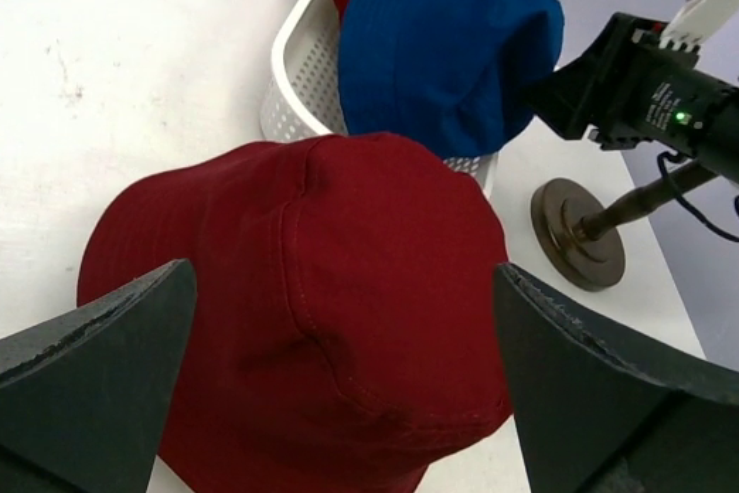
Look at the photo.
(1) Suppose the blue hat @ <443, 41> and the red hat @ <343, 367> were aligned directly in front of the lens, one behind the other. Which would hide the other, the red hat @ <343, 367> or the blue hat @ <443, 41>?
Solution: The red hat.
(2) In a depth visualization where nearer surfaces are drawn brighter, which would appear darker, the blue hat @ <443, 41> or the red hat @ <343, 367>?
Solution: The blue hat.
